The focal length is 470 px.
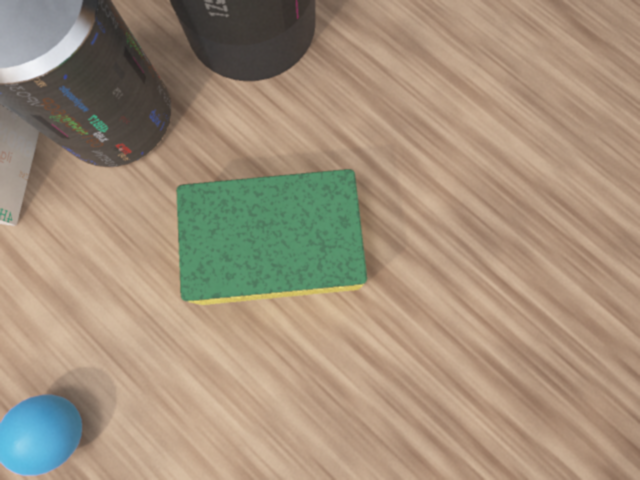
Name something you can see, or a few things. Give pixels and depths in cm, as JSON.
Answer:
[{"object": "sponge", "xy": [270, 237], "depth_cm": 25.1}]

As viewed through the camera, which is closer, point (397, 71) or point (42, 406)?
point (42, 406)

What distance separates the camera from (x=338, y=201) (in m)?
0.255

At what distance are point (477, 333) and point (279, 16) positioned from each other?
0.700 ft

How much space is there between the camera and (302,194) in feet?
0.839

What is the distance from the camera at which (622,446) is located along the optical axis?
266 mm

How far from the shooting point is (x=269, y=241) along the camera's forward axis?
0.251 meters

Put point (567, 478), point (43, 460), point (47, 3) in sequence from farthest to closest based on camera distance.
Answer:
point (567, 478) → point (43, 460) → point (47, 3)

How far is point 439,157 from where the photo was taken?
0.982 feet

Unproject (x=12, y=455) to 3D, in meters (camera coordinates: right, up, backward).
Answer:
(-0.151, -0.106, -0.230)

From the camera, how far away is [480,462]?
26.5cm

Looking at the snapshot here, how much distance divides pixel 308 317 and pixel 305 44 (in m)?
0.175

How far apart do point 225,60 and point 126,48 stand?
7.0cm

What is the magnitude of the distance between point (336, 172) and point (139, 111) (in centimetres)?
11.4

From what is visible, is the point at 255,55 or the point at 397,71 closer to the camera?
the point at 255,55

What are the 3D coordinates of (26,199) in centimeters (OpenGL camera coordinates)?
(-18.4, 2.5, -29.5)

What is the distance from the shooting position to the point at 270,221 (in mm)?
253

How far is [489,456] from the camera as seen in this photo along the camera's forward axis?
265 mm
